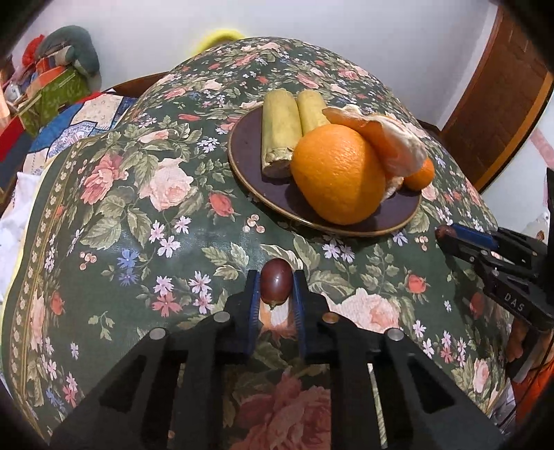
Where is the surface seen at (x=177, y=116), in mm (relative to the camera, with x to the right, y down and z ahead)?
(-120, -127, 211)

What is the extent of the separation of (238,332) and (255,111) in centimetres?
20.9

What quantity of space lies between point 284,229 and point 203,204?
61 mm

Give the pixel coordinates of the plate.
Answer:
(242, 156)

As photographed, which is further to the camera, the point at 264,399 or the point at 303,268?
the point at 303,268

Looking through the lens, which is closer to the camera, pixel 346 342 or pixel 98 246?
pixel 346 342

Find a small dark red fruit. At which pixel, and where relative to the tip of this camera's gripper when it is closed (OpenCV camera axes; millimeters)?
(276,281), offset (0, -3, -18)

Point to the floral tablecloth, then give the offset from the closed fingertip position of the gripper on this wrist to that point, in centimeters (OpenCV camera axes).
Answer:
(139, 215), offset (-9.8, -4.0, -0.3)

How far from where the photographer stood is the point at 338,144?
0.107 metres

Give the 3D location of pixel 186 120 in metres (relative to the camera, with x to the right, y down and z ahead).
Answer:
(-0.106, -0.119, 0.211)

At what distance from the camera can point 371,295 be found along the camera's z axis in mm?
126

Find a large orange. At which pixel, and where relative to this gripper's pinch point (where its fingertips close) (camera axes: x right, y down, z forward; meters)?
[338, 173], offset (0.032, -0.061, -0.025)

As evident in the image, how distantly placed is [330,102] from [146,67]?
135.2 centimetres

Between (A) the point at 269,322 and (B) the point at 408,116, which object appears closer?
(A) the point at 269,322

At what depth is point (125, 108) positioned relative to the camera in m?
0.539

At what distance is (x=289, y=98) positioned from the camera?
190 mm

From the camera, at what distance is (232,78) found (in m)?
0.320

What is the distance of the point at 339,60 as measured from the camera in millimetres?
438

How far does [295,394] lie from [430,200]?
22.2cm

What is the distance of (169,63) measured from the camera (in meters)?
0.926

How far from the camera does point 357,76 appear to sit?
41.6 cm
